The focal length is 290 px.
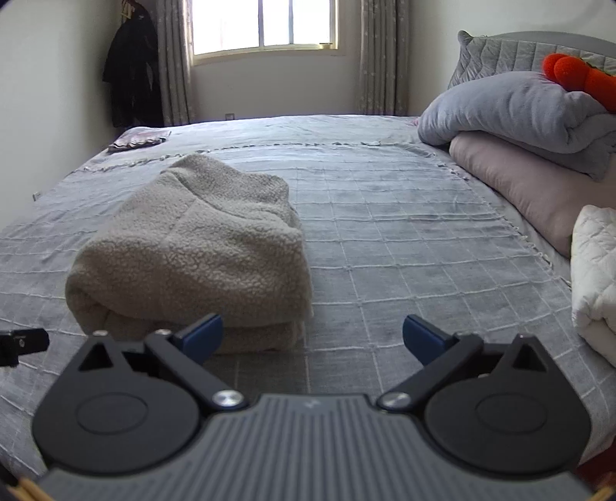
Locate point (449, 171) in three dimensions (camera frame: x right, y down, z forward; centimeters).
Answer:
(40.3, -22.7, 74.4)

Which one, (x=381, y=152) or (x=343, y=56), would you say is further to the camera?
(x=343, y=56)

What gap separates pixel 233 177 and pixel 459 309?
1.211 feet

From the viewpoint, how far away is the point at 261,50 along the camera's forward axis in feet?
6.74

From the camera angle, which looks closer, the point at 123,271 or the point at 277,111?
the point at 123,271

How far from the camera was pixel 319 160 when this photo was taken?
80.6cm

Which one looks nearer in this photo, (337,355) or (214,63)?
(337,355)

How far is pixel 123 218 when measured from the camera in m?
0.28

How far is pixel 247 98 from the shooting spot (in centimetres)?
226.3

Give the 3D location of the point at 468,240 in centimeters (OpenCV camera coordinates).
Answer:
(28.2, -1.6, 45.9)

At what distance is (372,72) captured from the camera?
207.4 centimetres

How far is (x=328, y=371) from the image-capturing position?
0.880 ft

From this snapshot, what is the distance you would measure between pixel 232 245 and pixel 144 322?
13.0 cm

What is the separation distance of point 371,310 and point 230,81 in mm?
2518

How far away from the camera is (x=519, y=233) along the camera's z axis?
477 millimetres

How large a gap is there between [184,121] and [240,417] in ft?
8.65

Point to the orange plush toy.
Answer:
(578, 75)

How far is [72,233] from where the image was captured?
0.48 m
